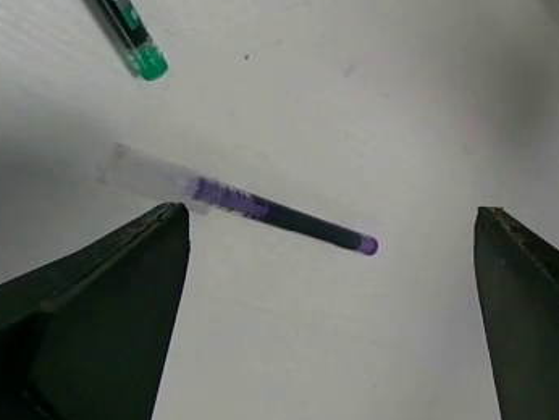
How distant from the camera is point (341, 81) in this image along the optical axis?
0.26m

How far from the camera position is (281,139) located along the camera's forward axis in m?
0.25

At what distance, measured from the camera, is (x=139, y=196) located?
229mm

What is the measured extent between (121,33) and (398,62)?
0.13 meters

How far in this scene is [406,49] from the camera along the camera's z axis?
0.887 ft

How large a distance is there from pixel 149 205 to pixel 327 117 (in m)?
0.08

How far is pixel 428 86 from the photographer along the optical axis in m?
0.29

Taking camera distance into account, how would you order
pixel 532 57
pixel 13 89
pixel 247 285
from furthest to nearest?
pixel 532 57 > pixel 247 285 > pixel 13 89

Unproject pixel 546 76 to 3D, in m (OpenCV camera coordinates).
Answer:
(0.152, -0.076, 0.342)

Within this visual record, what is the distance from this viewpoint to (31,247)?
0.21m

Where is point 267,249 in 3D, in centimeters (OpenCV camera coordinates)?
(-0.4, 1.6, 27.6)

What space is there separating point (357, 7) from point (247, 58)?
53 millimetres

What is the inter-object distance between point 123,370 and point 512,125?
0.28 meters

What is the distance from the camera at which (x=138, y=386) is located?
4.91 inches

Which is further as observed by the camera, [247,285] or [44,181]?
[247,285]

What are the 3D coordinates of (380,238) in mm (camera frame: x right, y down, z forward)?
(51, 14, 318)

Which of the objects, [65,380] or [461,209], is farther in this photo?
[461,209]

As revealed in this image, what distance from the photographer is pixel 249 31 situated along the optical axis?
223mm

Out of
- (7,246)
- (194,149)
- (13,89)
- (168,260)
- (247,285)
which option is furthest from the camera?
(247,285)

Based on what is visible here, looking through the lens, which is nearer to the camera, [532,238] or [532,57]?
[532,238]

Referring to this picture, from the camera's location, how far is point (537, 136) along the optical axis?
1.189 ft

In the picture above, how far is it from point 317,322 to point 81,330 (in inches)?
8.93

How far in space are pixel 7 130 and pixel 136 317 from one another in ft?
0.33
